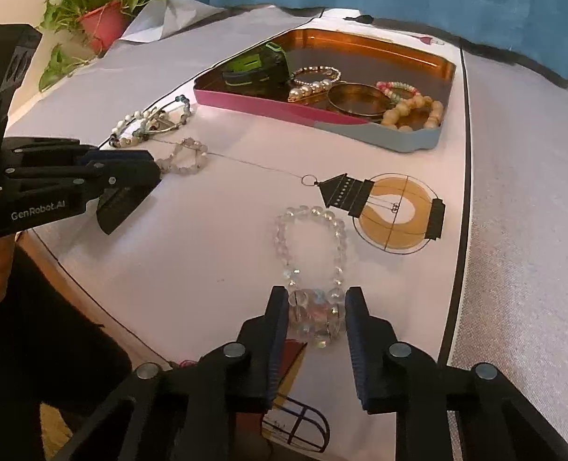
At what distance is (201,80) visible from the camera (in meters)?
0.280

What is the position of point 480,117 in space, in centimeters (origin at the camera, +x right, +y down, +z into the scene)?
(19.9, -11.6, 22.9)

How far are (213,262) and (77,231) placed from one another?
120 mm

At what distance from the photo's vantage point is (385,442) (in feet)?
0.291

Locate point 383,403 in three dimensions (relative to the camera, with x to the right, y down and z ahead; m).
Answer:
(0.022, 0.042, 0.057)

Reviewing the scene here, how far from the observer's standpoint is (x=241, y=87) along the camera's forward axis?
0.265m

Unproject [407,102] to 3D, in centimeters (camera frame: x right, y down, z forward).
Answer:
(10.7, -11.4, 22.1)

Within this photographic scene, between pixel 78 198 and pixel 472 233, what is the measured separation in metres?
0.230

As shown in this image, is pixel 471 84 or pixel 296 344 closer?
pixel 296 344

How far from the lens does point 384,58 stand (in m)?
0.336

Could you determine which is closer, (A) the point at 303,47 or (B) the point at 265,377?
(B) the point at 265,377

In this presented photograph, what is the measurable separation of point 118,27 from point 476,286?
0.891 m

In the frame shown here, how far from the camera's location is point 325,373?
0.364 ft

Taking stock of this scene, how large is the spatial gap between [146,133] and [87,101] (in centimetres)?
24.0

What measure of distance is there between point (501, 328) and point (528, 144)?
0.208m

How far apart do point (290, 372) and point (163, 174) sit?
164 mm

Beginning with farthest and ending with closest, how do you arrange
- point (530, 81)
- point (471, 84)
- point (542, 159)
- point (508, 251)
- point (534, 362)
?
point (530, 81) → point (471, 84) → point (542, 159) → point (508, 251) → point (534, 362)

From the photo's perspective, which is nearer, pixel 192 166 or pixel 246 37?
pixel 192 166

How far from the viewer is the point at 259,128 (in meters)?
0.227

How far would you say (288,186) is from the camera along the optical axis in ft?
0.595

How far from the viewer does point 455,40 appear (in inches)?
16.87

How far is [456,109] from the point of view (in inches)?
9.32

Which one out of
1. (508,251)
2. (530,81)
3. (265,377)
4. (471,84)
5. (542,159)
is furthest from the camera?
(530,81)
